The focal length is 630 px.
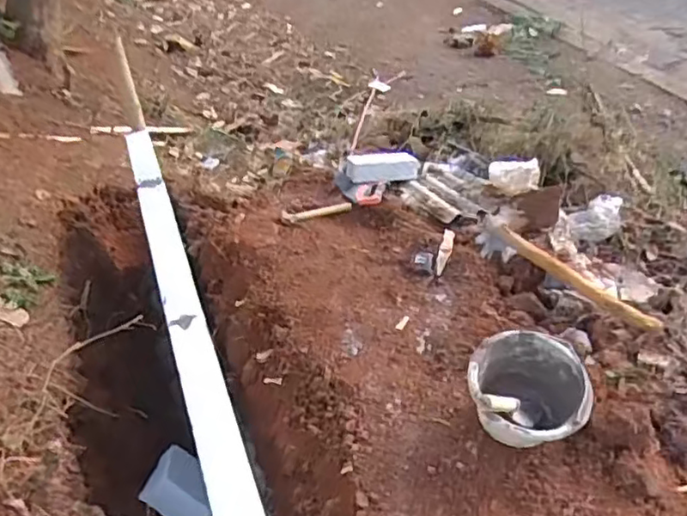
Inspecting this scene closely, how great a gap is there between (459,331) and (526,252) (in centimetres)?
34.8

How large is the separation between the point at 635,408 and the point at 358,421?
622mm

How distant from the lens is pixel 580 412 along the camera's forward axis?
129.8 centimetres

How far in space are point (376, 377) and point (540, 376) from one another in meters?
0.404

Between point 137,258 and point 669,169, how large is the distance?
2.121m

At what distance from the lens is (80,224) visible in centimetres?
220.9

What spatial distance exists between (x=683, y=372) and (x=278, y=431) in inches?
39.88

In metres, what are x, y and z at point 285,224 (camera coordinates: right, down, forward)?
(-0.202, -0.118, 2.203)

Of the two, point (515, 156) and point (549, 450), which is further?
point (515, 156)

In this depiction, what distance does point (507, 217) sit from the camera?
1.916 metres

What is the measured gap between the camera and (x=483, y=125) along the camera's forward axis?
8.668 ft

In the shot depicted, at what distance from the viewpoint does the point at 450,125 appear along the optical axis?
2.723m

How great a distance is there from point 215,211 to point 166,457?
3.539 ft

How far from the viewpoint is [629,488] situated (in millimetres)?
1293

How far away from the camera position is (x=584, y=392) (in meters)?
1.357

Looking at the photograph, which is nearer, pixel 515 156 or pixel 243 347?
pixel 243 347

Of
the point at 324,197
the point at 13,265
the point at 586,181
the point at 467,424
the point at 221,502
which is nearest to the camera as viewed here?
the point at 467,424

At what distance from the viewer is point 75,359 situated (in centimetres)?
157.6

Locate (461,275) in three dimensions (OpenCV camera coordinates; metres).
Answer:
(0.340, 0.051, 1.821)

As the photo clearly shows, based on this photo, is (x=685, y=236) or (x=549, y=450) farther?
(x=685, y=236)

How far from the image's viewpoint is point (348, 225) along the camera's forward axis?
2.158m

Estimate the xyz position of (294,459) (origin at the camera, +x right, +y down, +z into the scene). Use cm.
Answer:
(-12.0, 50.0, 156.9)

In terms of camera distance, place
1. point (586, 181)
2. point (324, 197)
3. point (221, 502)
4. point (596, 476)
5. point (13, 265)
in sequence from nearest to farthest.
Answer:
point (596, 476)
point (221, 502)
point (13, 265)
point (586, 181)
point (324, 197)
